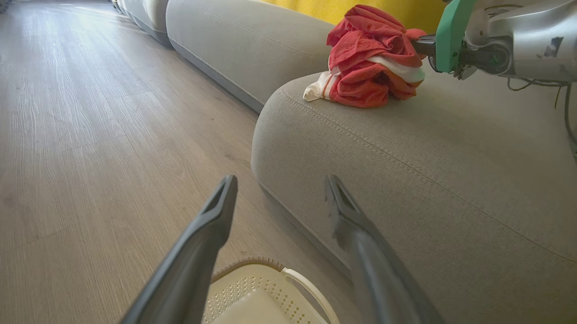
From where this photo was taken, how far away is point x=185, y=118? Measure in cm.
90.3 cm.
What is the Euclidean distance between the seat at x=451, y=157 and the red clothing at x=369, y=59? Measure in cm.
19.3 cm.
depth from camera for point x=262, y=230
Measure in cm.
56.8 cm.
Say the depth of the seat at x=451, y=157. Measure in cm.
31.5 cm.
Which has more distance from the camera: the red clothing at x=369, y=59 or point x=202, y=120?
Point x=202, y=120.
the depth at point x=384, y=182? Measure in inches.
12.8 in.
